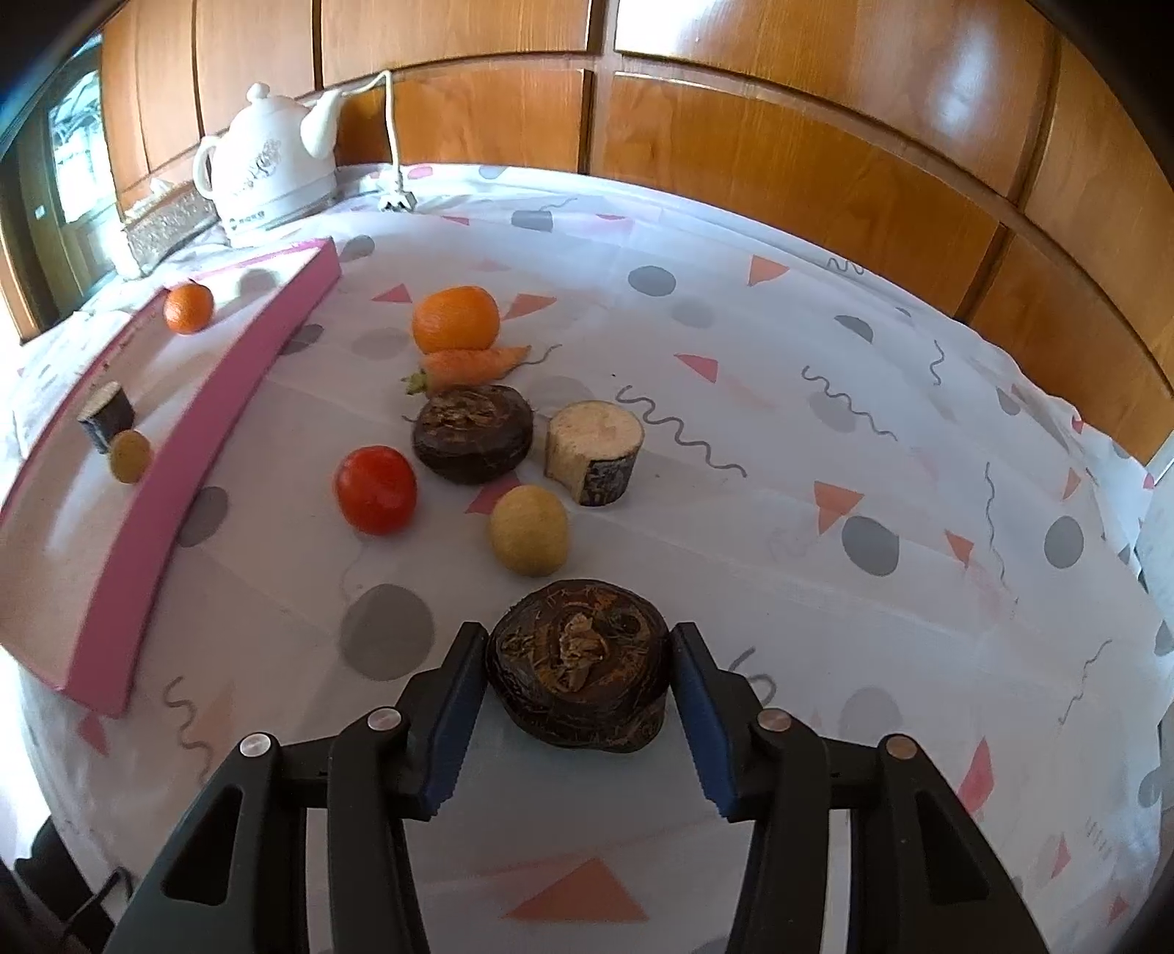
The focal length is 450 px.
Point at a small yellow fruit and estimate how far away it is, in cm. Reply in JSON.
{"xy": [527, 521], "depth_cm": 13.3}
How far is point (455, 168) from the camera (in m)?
0.355
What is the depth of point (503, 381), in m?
0.201
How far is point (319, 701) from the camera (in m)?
0.110
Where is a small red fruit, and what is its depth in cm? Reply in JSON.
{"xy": [373, 478], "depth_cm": 13.4}
